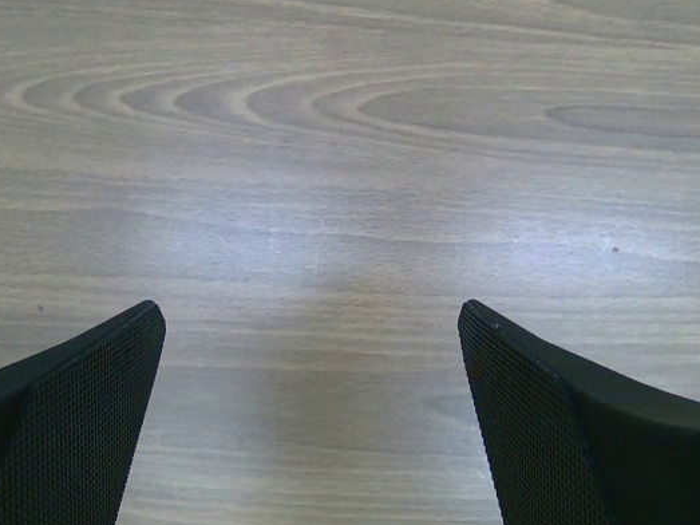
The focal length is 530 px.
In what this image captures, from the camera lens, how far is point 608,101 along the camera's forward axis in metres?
0.270

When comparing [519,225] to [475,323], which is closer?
[475,323]

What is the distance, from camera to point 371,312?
0.851 ft

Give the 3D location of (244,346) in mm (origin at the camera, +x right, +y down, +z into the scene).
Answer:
(-52, 41, 255)

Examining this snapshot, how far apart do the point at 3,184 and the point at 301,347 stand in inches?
6.67

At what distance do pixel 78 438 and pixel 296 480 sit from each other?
0.173 m

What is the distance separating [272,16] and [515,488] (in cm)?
24.1

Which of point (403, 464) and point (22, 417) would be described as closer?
point (22, 417)

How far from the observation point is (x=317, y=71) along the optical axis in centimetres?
26.2

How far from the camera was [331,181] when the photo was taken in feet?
0.854

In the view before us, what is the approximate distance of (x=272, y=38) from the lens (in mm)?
261

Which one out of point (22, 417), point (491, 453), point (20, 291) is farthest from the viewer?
point (20, 291)

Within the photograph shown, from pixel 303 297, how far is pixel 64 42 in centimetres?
17.7

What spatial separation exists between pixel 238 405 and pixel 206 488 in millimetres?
43

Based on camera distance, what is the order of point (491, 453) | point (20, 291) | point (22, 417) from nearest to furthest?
point (22, 417), point (491, 453), point (20, 291)

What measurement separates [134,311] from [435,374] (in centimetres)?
16.4

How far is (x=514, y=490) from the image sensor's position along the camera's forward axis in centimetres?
11.0

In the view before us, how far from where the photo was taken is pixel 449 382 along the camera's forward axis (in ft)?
0.855

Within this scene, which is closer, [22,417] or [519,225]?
[22,417]

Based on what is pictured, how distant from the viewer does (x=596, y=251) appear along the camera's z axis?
0.267m

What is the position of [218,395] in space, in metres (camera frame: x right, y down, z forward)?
(-0.064, 0.065, 0.254)

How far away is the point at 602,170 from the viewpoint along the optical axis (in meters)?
0.269

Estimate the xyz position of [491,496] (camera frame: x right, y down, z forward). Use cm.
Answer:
(6.9, 11.4, 26.1)
